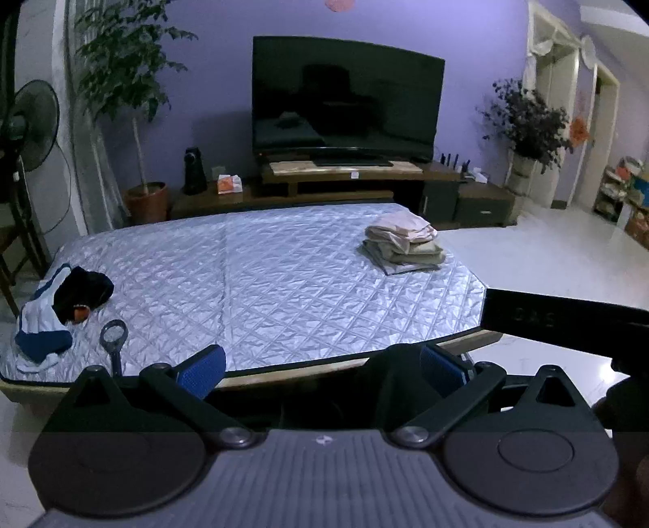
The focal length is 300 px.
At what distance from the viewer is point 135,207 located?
124.1 centimetres

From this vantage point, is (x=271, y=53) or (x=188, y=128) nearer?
(x=271, y=53)

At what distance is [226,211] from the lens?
4.626ft

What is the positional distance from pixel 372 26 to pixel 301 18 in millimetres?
431

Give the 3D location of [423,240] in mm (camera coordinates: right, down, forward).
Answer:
(254, -90, 730)

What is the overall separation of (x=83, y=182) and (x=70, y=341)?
112.6cm

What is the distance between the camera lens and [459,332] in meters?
0.59

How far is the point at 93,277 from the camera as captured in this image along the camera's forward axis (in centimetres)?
54.6

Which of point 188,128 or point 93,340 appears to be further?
point 188,128

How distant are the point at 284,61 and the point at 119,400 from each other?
153.7 cm

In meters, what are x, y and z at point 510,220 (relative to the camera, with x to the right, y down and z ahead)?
(1.498, -0.446, 2.059)

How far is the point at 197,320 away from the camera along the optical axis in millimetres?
582

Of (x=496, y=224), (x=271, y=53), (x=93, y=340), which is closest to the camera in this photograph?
(x=93, y=340)

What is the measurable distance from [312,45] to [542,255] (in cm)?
197.1

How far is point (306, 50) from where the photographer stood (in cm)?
116.0

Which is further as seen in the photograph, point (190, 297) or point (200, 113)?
point (200, 113)

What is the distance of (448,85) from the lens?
1.65m

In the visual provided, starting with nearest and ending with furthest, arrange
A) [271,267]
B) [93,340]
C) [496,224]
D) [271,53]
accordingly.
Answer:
[93,340] < [271,267] < [271,53] < [496,224]

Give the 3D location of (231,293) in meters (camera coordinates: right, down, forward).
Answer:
(-0.204, 0.038, 0.658)

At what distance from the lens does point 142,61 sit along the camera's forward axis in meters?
0.97

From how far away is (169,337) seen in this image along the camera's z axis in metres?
0.54

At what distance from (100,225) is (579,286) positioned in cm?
287.8

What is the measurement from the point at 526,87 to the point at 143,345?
276.8cm
